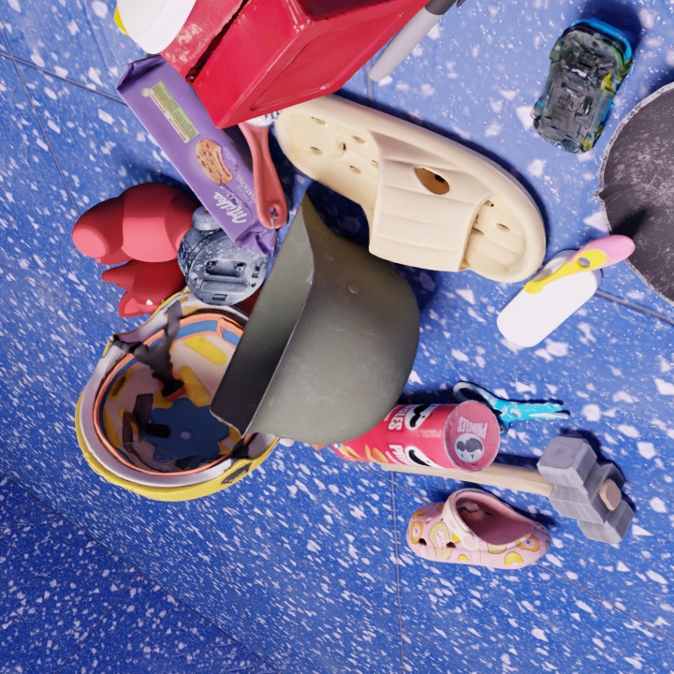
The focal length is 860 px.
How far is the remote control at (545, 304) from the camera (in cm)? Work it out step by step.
Edge pixels: (520, 347), (598, 269)
True span parallel to the image plane ≈ 9.3 cm
Span in pixels = sqrt((598 - 520)^2 + (347 - 269)^2) = 110 px
Depth = focal length * true span / span in pixels = 860 * 9.3 / 110 = 72.7 cm
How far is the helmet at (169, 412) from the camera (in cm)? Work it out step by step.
Edge pixels: (177, 293), (175, 501)
True span parallel to the image plane ≈ 22.8 cm
Span in pixels = sqrt((177 - 175)^2 + (501 - 293)^2) = 208 px
Depth = focal length * true span / span in pixels = 860 * 22.8 / 208 = 94.3 cm
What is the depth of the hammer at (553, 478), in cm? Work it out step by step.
Edge pixels: (385, 464), (618, 543)
True span parallel to the image plane ≈ 27.1 cm
Span in pixels = sqrt((618 - 385)^2 + (543 - 464)^2) = 246 px
Depth = focal length * true span / span in pixels = 860 * 27.1 / 246 = 94.7 cm
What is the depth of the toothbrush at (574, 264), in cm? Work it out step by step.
Edge pixels: (524, 285), (634, 244)
True span parallel to the image plane ≈ 8.7 cm
Span in pixels = sqrt((634 - 524)^2 + (285 - 244)^2) = 117 px
Depth = focal length * true span / span in pixels = 860 * 8.7 / 117 = 63.9 cm
